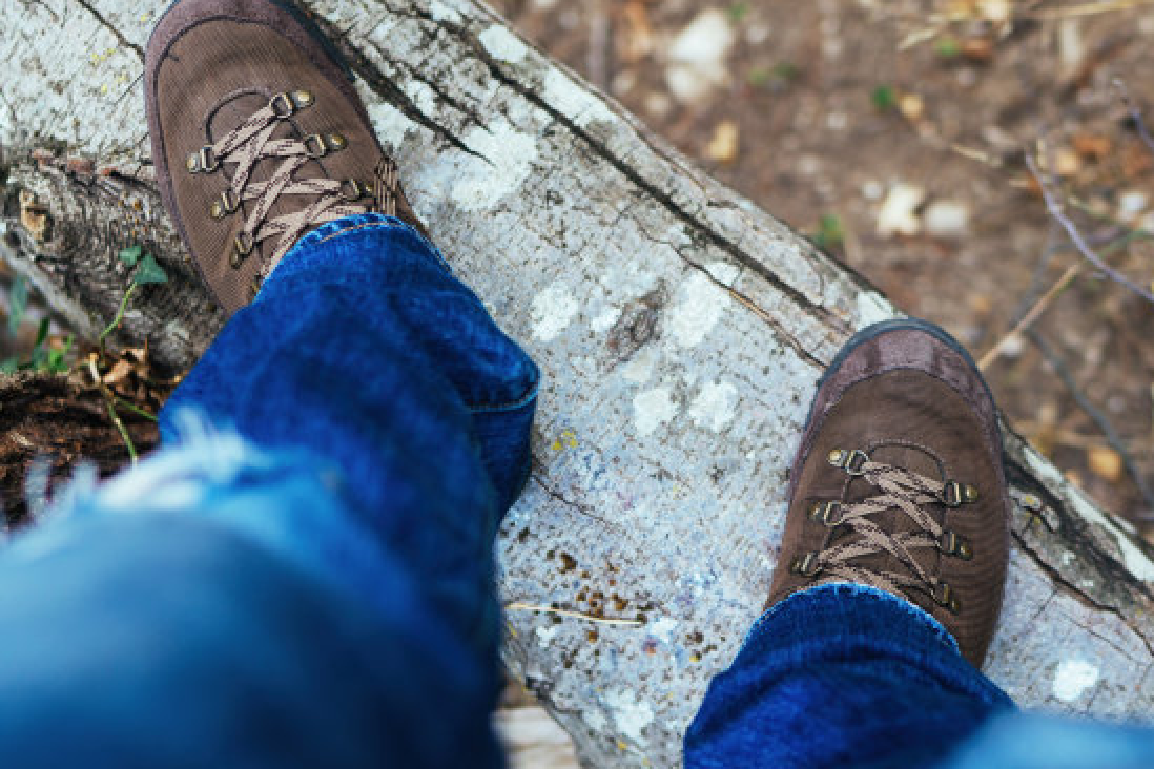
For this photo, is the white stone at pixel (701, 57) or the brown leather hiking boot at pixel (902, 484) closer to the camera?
brown leather hiking boot
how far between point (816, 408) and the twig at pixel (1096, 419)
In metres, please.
0.261
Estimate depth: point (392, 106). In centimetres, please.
51.6
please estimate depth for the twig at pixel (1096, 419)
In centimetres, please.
65.7
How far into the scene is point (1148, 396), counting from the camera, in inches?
26.7
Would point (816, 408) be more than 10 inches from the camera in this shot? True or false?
True.
